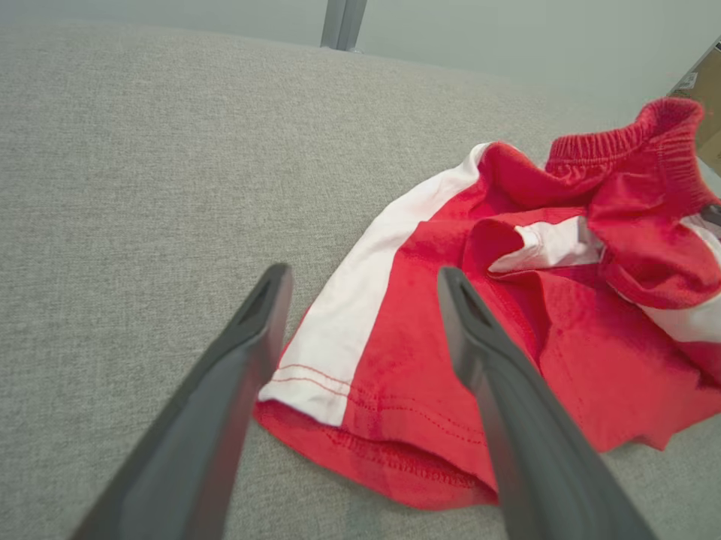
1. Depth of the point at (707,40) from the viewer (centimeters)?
82.3 cm
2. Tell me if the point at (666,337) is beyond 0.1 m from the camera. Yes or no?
yes
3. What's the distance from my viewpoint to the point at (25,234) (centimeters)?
14.9 cm
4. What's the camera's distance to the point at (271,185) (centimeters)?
20.4 cm
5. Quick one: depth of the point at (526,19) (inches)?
26.7 in
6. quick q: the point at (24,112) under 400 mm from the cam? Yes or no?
yes
